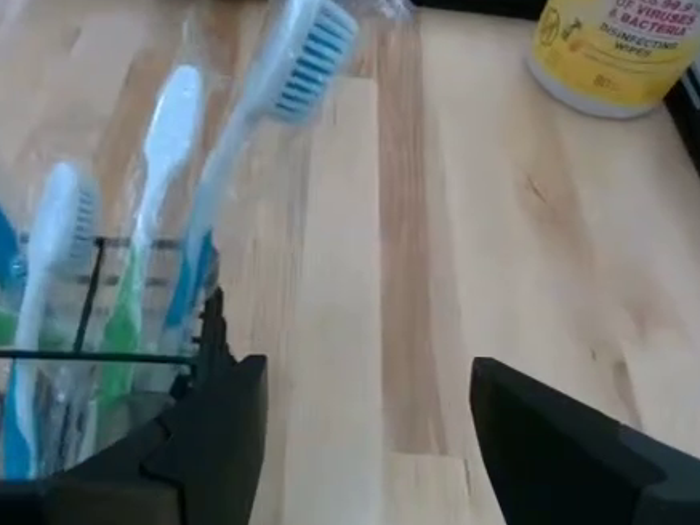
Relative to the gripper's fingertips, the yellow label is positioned 183 millimeters right, 87 millimeters up and 276 millimeters forward.
